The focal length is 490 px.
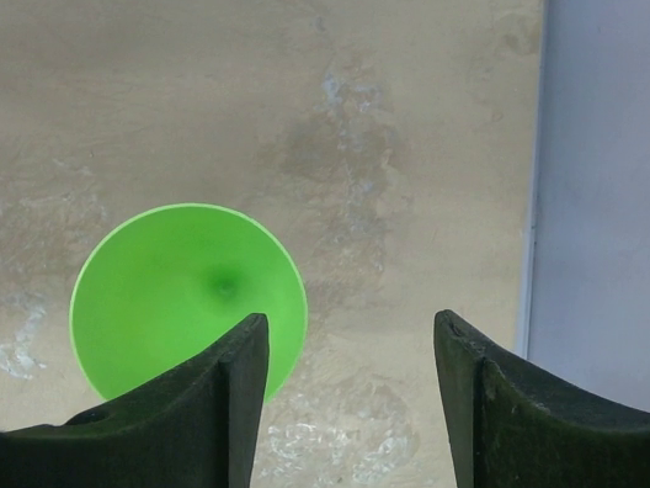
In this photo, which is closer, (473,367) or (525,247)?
(473,367)

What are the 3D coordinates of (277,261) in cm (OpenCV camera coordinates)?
(-1.8, 0.7, 19.2)

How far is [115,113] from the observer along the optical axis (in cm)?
33.1

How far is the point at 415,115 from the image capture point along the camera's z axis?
0.351 m

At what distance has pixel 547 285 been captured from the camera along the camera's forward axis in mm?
365

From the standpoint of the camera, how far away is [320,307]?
0.346 metres

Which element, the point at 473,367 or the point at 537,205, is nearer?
the point at 473,367

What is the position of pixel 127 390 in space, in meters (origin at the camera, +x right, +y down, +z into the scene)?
(-0.075, 0.056, 0.185)

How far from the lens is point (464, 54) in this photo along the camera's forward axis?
35.4cm

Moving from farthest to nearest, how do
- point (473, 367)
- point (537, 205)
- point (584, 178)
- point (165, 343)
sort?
point (537, 205)
point (584, 178)
point (165, 343)
point (473, 367)

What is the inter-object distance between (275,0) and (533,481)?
0.347 meters

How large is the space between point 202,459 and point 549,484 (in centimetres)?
5.8

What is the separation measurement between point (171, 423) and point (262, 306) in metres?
0.189

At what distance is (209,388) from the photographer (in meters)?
0.092

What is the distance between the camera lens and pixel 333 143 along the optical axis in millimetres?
346

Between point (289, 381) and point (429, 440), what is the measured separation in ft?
0.380

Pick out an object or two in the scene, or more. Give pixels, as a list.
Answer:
- green wine glass (182, 297)

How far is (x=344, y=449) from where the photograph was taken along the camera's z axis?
1.146ft
